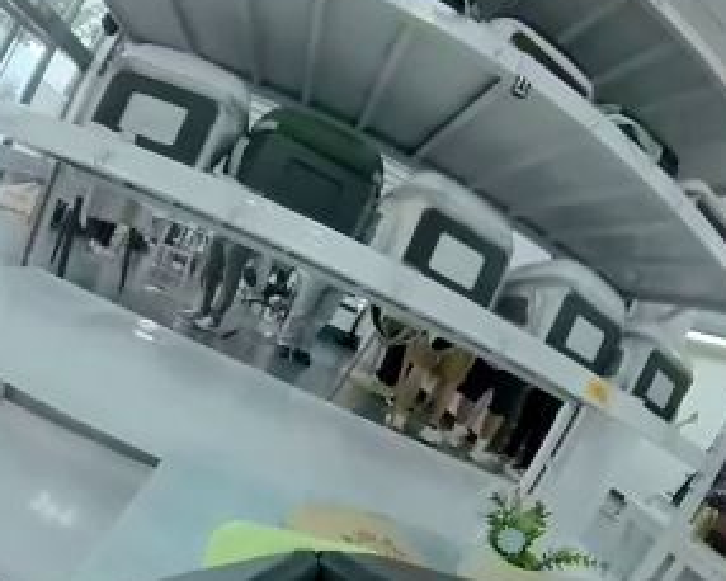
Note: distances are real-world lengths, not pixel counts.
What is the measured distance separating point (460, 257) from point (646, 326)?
570 mm

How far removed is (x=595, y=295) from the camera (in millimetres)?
857

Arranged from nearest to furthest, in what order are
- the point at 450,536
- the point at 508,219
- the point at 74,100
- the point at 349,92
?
the point at 450,536, the point at 349,92, the point at 508,219, the point at 74,100

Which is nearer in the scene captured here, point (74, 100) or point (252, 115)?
point (252, 115)

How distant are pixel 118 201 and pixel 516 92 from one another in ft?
7.527

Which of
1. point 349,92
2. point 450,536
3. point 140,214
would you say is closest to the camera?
point 450,536

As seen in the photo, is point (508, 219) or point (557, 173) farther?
point (508, 219)

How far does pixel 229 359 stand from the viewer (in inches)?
43.44

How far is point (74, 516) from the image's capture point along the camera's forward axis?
71.7cm

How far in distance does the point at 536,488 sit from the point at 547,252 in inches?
35.19

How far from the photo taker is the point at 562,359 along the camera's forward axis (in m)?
0.643

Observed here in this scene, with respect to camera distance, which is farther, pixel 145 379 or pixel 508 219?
pixel 508 219

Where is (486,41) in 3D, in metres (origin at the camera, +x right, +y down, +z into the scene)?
(0.206, -0.412, 0.589)

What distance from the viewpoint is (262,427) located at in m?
0.725

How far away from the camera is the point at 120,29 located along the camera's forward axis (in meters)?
0.947

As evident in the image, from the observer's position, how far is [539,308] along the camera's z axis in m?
0.844

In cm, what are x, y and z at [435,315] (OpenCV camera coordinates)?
(11.1, 3.7, 58.8)

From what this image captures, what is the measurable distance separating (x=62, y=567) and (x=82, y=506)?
0.227 metres

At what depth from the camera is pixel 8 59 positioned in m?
3.439

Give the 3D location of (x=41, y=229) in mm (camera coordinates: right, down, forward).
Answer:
(-992, -235, 971)

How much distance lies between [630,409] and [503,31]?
2.696 feet

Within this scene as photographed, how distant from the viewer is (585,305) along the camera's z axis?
2.788 feet

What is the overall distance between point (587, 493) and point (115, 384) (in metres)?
1.588
